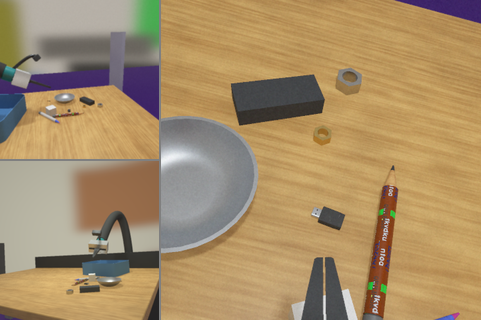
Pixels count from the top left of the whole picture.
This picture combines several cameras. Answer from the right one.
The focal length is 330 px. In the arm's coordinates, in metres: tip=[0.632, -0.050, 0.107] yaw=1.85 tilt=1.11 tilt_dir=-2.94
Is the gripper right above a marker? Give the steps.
Marker: at (381, 251)
Going straight down, the gripper lands at: (302, 308)
Gap right in the image ≈ 0.061 m
Gap up in the image ≈ 0.044 m
Image right, in the arm's axes = (cos(yaw), sin(yaw)) = (cos(1.85), sin(1.85)) = (-0.276, 0.961)
Image up, in the arm's axes = (-sin(yaw), cos(yaw)) = (-0.961, -0.276)
Move = gap right × image right + gap up × image up = 0.061 × (-0.276, 0.961) + 0.044 × (-0.961, -0.276) = (-0.059, 0.046) m
New position = tip + move = (0.632, -0.050) + (-0.059, 0.046) = (0.573, -0.004) m
Distance to move = √((-0.059)² + 0.046²) = 0.075 m
Lined up (within 0.02 m)? 0.075 ≥ 0.02, so no
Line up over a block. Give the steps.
Block: at (277, 99)
Going straight down, the gripper lands at: (302, 308)
Gap right in the image ≈ -0.026 m
Gap up in the image ≈ 0.184 m
Image right, in the arm's axes = (cos(yaw), sin(yaw)) = (cos(1.85), sin(1.85)) = (-0.276, 0.961)
Image up, in the arm's axes = (-sin(yaw), cos(yaw)) = (-0.961, -0.276)
Move = gap right × image right + gap up × image up = -0.026 × (-0.276, 0.961) + 0.184 × (-0.961, -0.276) = (-0.170, -0.076) m
New position = tip + move = (0.632, -0.050) + (-0.170, -0.076) = (0.462, -0.126) m
Distance to move = √((-0.170)² + (-0.076)²) = 0.186 m
Already lined up (within 0.02 m)? 0.186 ≥ 0.02, so no
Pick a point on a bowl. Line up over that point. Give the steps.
Bowl: at (182, 183)
Going straight down, the gripper lands at: (302, 308)
Gap right in the image ≈ -0.095 m
Gap up in the image ≈ 0.098 m
Image right, in the arm's axes = (cos(yaw), sin(yaw)) = (cos(1.85), sin(1.85)) = (-0.276, 0.961)
Image up, in the arm's axes = (-sin(yaw), cos(yaw)) = (-0.961, -0.276)
Move = gap right × image right + gap up × image up = -0.095 × (-0.276, 0.961) + 0.098 × (-0.961, -0.276) = (-0.068, -0.118) m
New position = tip + move = (0.632, -0.050) + (-0.068, -0.118) = (0.564, -0.168) m
Distance to move = √((-0.068)² + (-0.118)²) = 0.136 m
Already lined up (within 0.02 m)? 0.136 ≥ 0.02, so no
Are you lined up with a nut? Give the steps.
Nut: at (323, 131)
Going straight down, the gripper lands at: (302, 308)
Gap right in the image ≈ 0.020 m
Gap up in the image ≈ 0.163 m
Image right, in the arm's axes = (cos(yaw), sin(yaw)) = (cos(1.85), sin(1.85)) = (-0.276, 0.961)
Image up, in the arm's axes = (-sin(yaw), cos(yaw)) = (-0.961, -0.276)
Move = gap right × image right + gap up × image up = 0.020 × (-0.276, 0.961) + 0.163 × (-0.961, -0.276) = (-0.162, -0.026) m
New position = tip + move = (0.632, -0.050) + (-0.162, -0.026) = (0.470, -0.076) m
Distance to move = √((-0.162)² + (-0.026)²) = 0.164 m
Lined up (within 0.02 m)? 0.164 ≥ 0.02, so no
